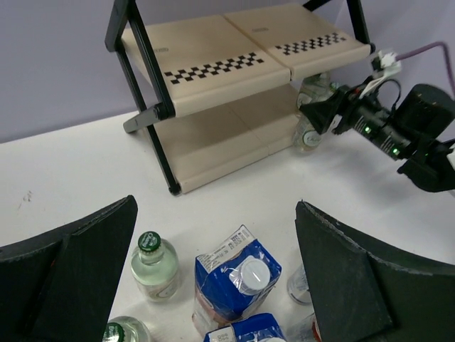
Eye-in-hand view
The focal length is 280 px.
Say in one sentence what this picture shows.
A black robot arm holds a clear bottle beside a small shelf on a white table, with bottles and blue-and-white cartons in the foreground.
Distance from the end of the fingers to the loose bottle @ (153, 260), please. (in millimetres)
233
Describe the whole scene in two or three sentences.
A small two-level rack with pale shelves and a dark frame stands on a white surface, in front of a plain greyish wall. On the right, a black robot arm grips a clear bottle at the end of the rack. In the foreground, between the dark fingers of the camera's own gripper, are bottles with green caps and blue-and-white cartons with white caps.
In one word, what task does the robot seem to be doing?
Shelving
